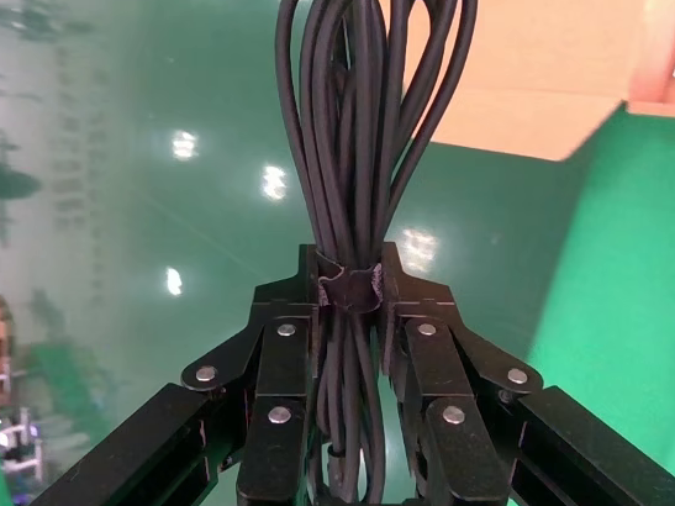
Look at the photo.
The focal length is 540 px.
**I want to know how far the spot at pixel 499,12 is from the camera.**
15.4 inches.

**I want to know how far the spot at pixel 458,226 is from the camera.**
19.3 inches.

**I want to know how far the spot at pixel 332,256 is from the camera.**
6.0 inches.

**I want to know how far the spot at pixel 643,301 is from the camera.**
15.3 inches.

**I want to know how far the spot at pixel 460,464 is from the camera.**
3.3 inches.

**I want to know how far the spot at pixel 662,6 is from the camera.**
13.2 inches.

